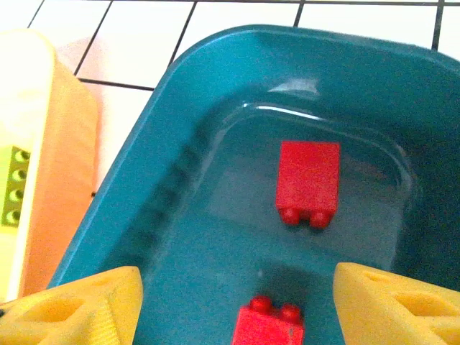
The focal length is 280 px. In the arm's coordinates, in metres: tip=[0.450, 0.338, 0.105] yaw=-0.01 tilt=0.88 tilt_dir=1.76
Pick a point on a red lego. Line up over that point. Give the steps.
Red lego: at (307, 188)
Spot straight below the gripper: (269, 285)
Gap right in the picture ≈ 0.028 m
Gap up in the picture ≈ 0.047 m
Picture right, in the arm's axes = (cos(yaw), sin(yaw)) = (cos(-0.01), sin(-0.01)) = (1.000, -0.010)
Picture up, in the arm's axes = (-sin(yaw), cos(yaw)) = (0.010, 1.000)
Move = gap right × picture right + gap up × picture up = 0.028 × (1.000, -0.010) + 0.047 × (0.010, 1.000) = (0.028, 0.047) m
New position = tip + move = (0.450, 0.338) + (0.028, 0.047) = (0.478, 0.385) m
Length of the move = √(0.028² + 0.047²) = 0.055 m
Already lined up (within 0.02 m)? 0.055 ≥ 0.02, so no
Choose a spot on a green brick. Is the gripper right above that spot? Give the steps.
Green brick: at (13, 158)
Spot straight below the gripper: (269, 285)
Gap right in the picture ≈ -0.181 m
Gap up in the picture ≈ 0.092 m
Picture right, in the arm's axes = (cos(yaw), sin(yaw)) = (cos(-0.01), sin(-0.01)) = (1.000, -0.010)
Picture up, in the arm's axes = (-sin(yaw), cos(yaw)) = (0.010, 1.000)
Move = gap right × picture right + gap up × picture up = -0.181 × (1.000, -0.010) + 0.092 × (0.010, 1.000) = (-0.180, 0.094) m
New position = tip + move = (0.450, 0.338) + (-0.180, 0.094) = (0.270, 0.432) m
Length of the move = √((-0.180)² + 0.094²) = 0.203 m
Lined up (within 0.02 m)? 0.203 ≥ 0.02, so no
